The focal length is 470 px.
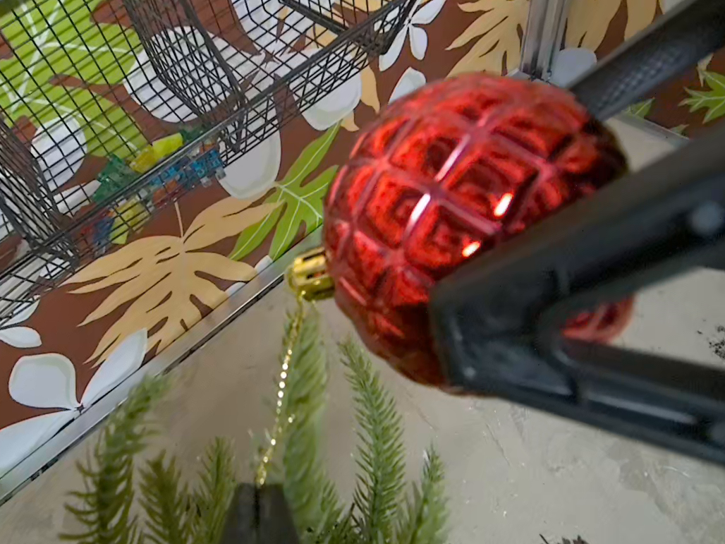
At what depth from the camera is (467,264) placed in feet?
0.235

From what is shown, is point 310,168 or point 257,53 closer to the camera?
point 257,53

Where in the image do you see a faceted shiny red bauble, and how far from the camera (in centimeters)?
(462, 216), 7.4 centimeters

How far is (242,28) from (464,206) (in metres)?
0.369

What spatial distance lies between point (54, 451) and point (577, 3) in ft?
2.601

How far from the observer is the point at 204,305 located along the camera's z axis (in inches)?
21.52

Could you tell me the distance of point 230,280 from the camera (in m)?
0.550

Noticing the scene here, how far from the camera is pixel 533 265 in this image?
64mm

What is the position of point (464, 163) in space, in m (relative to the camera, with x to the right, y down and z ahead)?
(0.014, -0.015, 0.074)

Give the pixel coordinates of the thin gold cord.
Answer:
(283, 382)

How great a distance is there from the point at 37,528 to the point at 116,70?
41.9 cm

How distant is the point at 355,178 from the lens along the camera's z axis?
8.3 centimetres

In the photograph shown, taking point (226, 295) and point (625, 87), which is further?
point (226, 295)

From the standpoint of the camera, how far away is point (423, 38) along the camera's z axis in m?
0.545

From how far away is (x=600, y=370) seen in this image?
7.0cm

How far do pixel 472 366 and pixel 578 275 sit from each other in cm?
1.8

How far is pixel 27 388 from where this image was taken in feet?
1.411

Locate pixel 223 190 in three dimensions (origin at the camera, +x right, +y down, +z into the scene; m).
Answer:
(-0.144, -0.078, 0.464)

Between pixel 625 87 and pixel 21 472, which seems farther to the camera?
pixel 21 472
